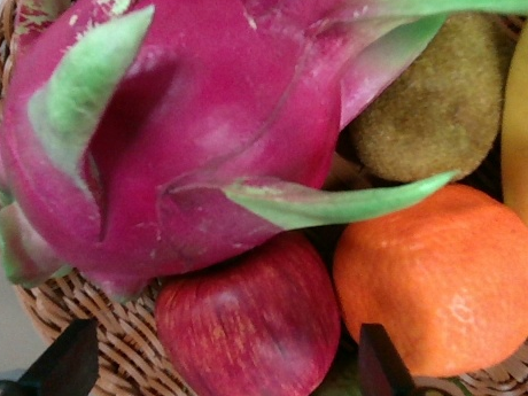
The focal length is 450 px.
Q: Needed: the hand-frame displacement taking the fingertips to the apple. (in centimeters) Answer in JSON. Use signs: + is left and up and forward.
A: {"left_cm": -0.9, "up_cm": 1.6, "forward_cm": -1.5}
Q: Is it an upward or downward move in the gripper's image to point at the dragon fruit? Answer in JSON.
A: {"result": "up"}
